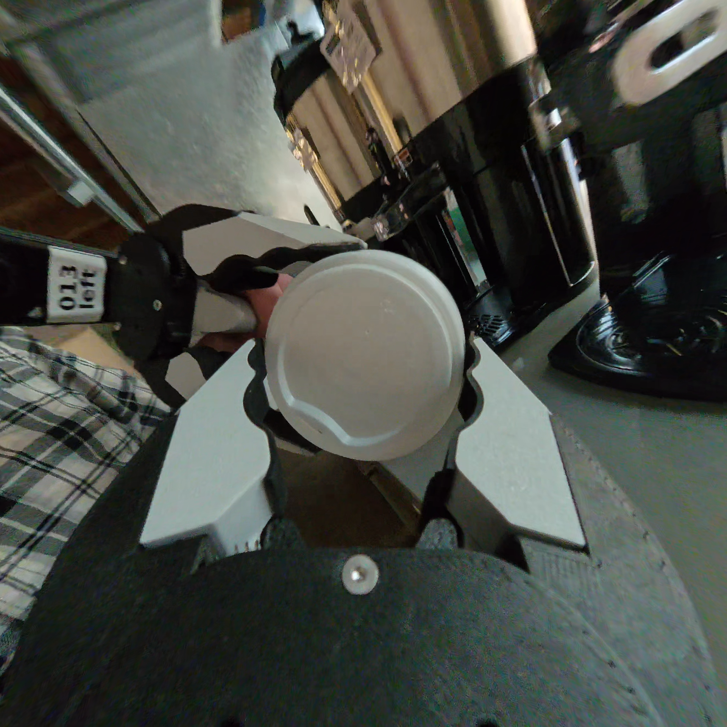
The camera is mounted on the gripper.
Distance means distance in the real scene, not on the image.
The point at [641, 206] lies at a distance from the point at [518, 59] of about 0.23 m.
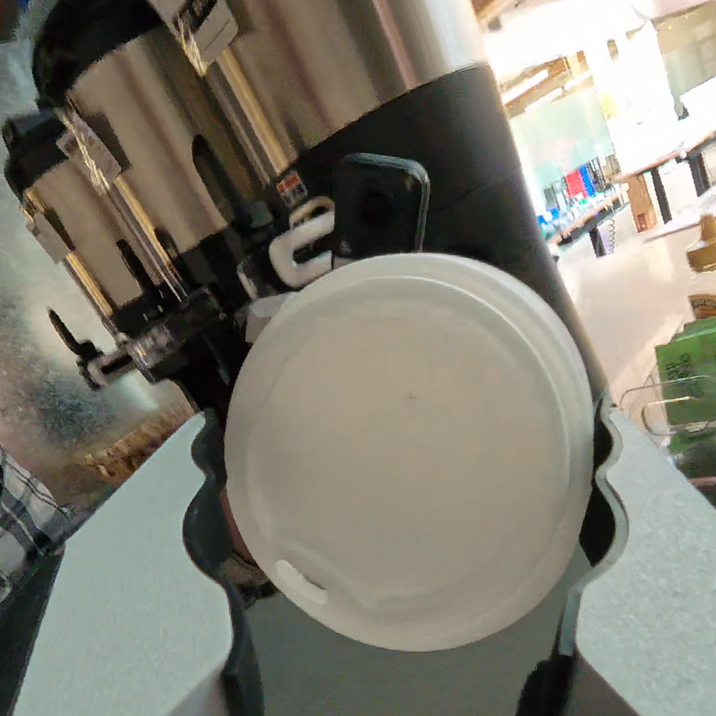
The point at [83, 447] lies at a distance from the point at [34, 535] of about 1.02 m.
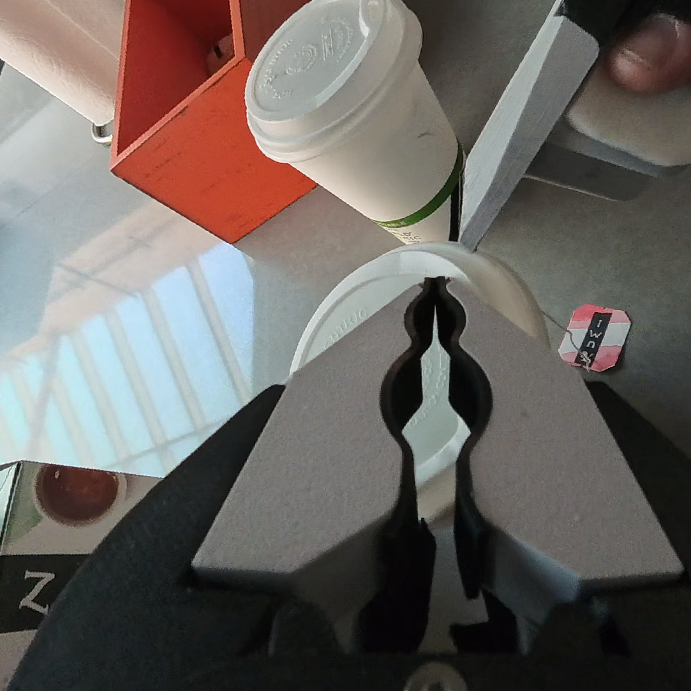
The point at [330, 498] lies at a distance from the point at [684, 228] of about 0.23 m.
